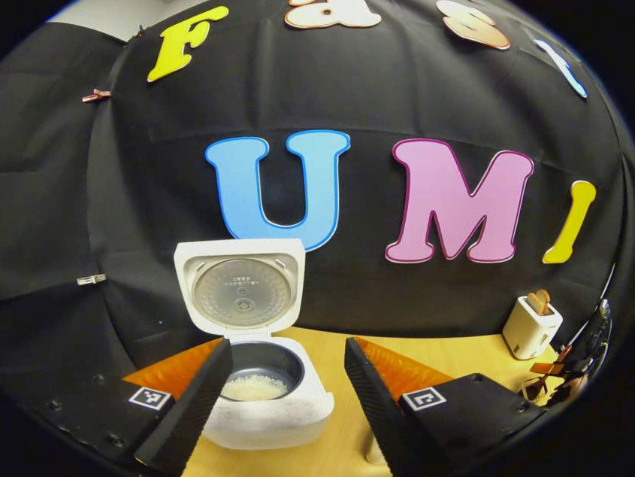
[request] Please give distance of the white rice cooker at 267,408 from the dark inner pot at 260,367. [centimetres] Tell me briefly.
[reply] About 25.2 cm.
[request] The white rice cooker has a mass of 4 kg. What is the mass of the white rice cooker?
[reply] 4 kg
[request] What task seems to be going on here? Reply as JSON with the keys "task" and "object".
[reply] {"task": "working with an open rice cooker, perhaps to scoop the rice or close the lid", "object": "white rice cooker"}
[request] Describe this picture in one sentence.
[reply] A two-fingered gripper with orange pads is in front of an open white rice cooker on a light wooden table, with a black cloth backdrop decorated with large colourful letters behind it.
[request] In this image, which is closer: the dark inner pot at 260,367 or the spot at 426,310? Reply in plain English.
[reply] The dark inner pot at 260,367, by the look of it.
